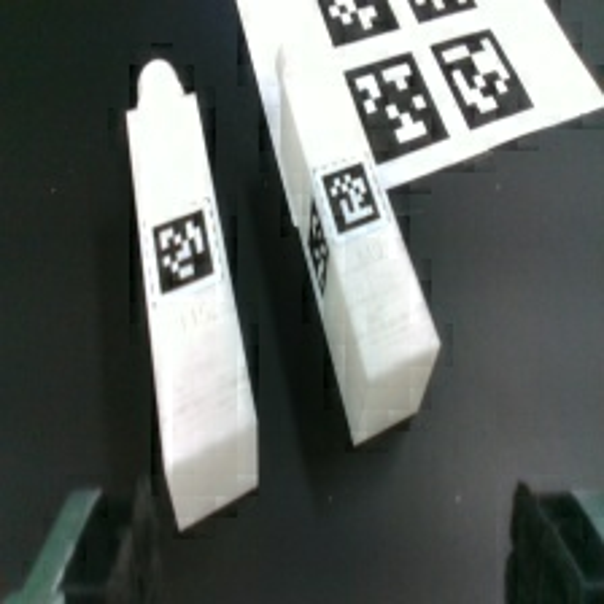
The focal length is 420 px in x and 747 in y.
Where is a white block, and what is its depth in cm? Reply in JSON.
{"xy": [203, 381], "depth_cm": 14.6}
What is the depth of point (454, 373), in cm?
19.1
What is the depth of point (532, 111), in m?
0.26
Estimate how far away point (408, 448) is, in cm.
17.7
